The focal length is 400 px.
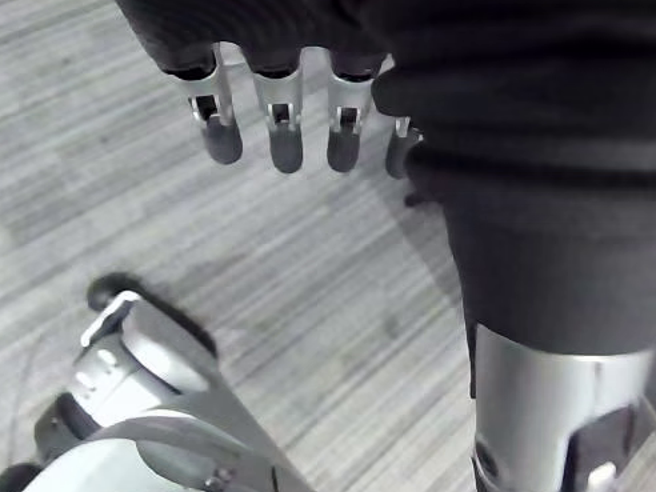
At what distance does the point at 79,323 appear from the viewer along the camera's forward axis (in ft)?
1.798

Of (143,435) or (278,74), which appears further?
(143,435)

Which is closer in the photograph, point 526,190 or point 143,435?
point 526,190

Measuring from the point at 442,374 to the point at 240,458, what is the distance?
0.540 meters

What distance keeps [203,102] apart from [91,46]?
2.034ft

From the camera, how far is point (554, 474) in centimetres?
11.6

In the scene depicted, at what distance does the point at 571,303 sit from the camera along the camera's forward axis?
0.292ft

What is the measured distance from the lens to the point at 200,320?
598mm

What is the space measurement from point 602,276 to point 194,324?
0.580 metres

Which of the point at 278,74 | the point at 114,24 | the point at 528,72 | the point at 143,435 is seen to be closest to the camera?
the point at 528,72

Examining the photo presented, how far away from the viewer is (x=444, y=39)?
72 millimetres

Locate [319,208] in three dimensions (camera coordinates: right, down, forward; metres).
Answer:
(-0.013, -0.063, 0.681)

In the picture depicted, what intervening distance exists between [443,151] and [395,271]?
2.053 ft

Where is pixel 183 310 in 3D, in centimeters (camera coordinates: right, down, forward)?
(-21.0, 9.3, 59.3)

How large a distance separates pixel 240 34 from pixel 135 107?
627mm

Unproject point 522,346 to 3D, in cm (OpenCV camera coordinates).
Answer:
(4.9, 2.5, 10.2)

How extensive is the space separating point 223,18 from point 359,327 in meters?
0.618

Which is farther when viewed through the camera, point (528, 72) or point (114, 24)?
point (114, 24)

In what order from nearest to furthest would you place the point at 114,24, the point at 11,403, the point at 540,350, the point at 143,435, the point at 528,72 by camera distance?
1. the point at 528,72
2. the point at 540,350
3. the point at 143,435
4. the point at 11,403
5. the point at 114,24

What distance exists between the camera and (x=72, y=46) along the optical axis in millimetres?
611

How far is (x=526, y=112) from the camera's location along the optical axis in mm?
71

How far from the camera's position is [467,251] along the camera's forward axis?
98 mm

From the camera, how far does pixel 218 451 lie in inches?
8.69
